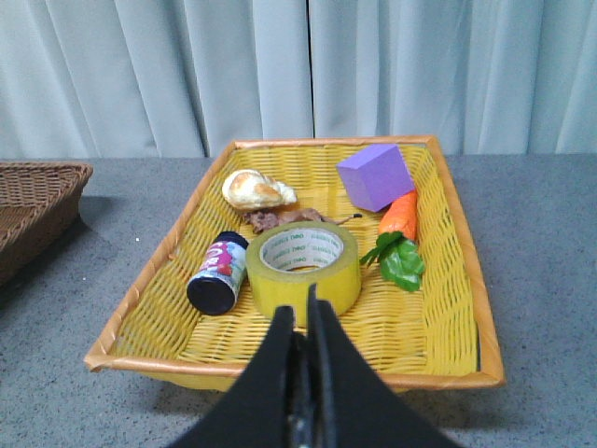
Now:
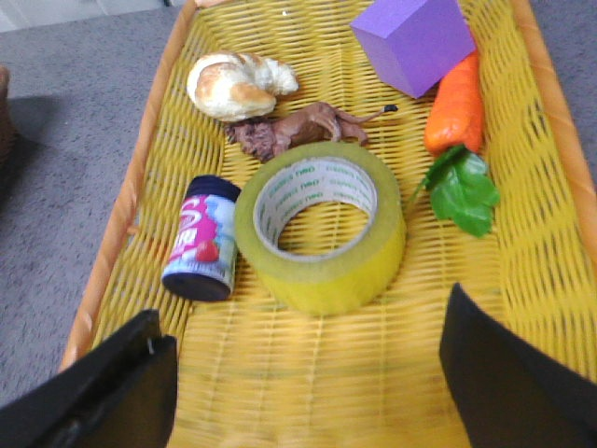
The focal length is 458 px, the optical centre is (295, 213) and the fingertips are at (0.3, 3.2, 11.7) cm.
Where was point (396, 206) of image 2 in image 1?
[355, 251]
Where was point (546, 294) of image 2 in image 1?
[447, 308]
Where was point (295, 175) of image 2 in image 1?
[289, 238]
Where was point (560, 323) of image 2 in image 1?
[453, 318]
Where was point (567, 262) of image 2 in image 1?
[458, 286]
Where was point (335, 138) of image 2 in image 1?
[319, 221]
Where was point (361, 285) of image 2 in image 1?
[327, 296]
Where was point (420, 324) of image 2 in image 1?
[367, 335]
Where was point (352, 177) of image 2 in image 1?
[328, 242]
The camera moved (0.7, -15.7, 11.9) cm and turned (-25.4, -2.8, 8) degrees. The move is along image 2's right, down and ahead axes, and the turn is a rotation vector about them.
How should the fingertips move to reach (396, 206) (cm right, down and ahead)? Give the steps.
In image 1: (355, 251)
Lens distortion: small
Without the rotation = (355, 251) rotated by (25.4, 2.8, -8) degrees = (373, 29)
Disparity in y = 29 - 206 = -177 px
Pixels from centre = 29 - 213 = -184 px
Depth = (focal length * move down - pixels from centre * move ahead) / disparity = (458 * (-15.7) - (-184) * 11.9) / (-177) = (-7190.6 - (-2189.6)) / (-177) = -5001 / (-177) = 28.3 cm
Right of the camera = (x - centre x) * depth / focal length = (396 - 295) * 28.3 / 458 = 6.2 cm
Down from the camera = (y - centre y) * depth / focal length = (206 - 213) * 28.3 / 458 = -0.4 cm
From the fingertips = (right, down, depth) - fingertips = (6.2, -0.4, 28.3) - (0.3, 3.2, 11.7) = (5.9, -3.6, 16.6) cm
Between the fingers? no
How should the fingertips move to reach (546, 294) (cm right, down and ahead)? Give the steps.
In image 1: (447, 308)
Lens distortion: small
Without the rotation = (447, 308) rotated by (25.4, 2.8, -8) degrees = (473, 77)
Disparity in y = 77 - 294 = -217 px
Pixels from centre = 77 - 213 = -136 px
Depth = (focal length * move down - pixels from centre * move ahead) / disparity = (458 * (-15.7) - (-136) * 11.9) / (-217) = (-7190.6 - (-1618.4)) / (-217) = -5572.2 / (-217) = 25.7 cm
Right of the camera ~ 13.9 cm
Down from the camera ~ 4.5 cm
From the fingertips = (right, down, depth) - fingertips = (13.9, 4.5, 25.7) - (0.3, 3.2, 11.7) = (13.6, 1.3, 14.0) cm
Between the fingers? no
